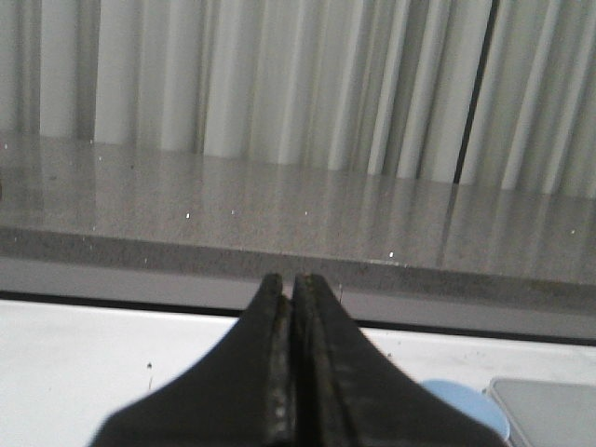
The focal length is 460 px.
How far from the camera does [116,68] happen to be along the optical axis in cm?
111.2

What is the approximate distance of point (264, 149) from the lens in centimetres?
121.8

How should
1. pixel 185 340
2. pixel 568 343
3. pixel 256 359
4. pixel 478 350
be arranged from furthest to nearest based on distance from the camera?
pixel 568 343, pixel 478 350, pixel 185 340, pixel 256 359

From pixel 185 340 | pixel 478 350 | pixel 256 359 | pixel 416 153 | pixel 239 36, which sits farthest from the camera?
pixel 416 153

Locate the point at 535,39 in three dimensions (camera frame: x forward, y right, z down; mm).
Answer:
(1150, 592, -407)

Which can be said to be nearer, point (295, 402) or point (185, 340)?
point (295, 402)

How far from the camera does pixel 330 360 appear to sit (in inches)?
2.98

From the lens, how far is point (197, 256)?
585 mm

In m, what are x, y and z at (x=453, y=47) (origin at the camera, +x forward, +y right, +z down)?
(1.164, 0.393, -0.392)

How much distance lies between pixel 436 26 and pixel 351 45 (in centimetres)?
21.5

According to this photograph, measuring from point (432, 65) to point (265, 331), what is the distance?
3.898 ft

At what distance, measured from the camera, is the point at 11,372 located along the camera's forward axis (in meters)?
0.45

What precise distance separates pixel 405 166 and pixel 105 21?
2.676 ft

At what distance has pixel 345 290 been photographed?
60.8 cm

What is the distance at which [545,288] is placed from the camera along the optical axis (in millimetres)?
612

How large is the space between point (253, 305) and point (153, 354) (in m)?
0.46

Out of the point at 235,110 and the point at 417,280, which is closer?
the point at 417,280

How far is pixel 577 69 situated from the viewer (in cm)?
117.3

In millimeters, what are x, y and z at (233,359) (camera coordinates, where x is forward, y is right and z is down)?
(74, -11, 25)

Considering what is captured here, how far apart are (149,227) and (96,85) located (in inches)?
26.82

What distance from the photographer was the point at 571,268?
668mm

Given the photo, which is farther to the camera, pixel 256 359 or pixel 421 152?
pixel 421 152

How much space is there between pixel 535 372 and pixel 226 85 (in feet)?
2.89
